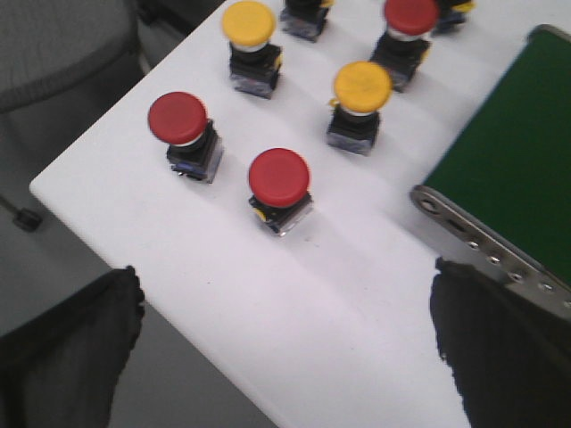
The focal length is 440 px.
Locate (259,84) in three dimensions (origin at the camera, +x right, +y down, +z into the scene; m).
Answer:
(-0.022, -0.088, 0.350)

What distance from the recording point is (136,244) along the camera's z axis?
32.7 centimetres

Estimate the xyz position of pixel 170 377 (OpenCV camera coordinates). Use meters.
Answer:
(-0.261, 0.415, 0.997)

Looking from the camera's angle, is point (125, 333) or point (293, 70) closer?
point (125, 333)

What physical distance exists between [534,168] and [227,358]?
0.755 ft

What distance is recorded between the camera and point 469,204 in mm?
261

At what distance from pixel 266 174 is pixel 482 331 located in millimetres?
188

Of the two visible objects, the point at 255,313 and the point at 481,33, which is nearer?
the point at 255,313

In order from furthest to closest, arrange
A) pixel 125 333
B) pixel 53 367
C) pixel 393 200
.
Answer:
1. pixel 393 200
2. pixel 125 333
3. pixel 53 367

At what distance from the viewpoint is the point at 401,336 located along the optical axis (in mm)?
299

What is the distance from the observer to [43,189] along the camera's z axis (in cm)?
34.5

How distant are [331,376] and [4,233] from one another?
1075 mm

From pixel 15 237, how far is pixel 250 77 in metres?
0.995

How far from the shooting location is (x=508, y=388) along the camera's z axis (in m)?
0.080

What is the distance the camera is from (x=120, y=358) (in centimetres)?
9.5

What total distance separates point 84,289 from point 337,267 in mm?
242

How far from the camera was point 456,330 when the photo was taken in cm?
9.9

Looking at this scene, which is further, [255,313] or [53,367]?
[255,313]

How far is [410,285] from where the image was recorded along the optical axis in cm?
31.1

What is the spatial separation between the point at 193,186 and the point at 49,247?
89.9cm

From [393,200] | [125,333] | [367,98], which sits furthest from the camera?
[393,200]

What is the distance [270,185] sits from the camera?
263mm

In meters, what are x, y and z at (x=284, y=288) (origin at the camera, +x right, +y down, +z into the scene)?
(-0.002, 0.067, 0.313)
